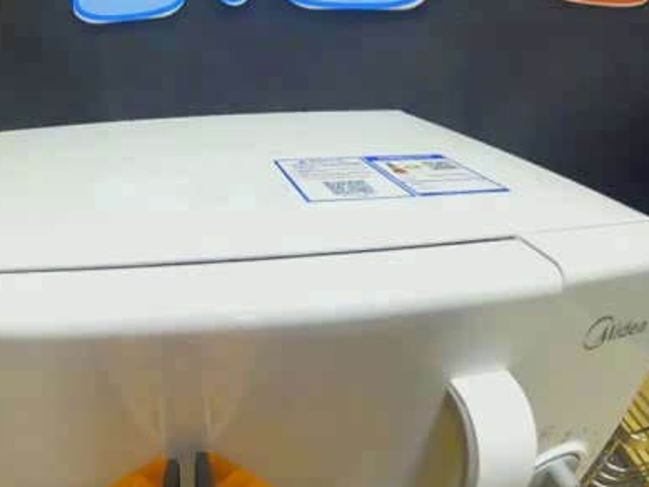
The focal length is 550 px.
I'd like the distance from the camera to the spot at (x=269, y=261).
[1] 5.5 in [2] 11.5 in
[1]
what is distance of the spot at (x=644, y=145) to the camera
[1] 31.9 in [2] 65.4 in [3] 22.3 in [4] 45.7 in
[3]
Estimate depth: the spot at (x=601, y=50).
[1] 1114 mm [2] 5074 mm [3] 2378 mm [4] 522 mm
[4]
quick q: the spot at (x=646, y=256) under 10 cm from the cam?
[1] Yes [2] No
[2]
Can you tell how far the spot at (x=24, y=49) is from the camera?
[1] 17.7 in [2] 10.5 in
[1]
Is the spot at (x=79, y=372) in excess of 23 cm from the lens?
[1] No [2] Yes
[1]
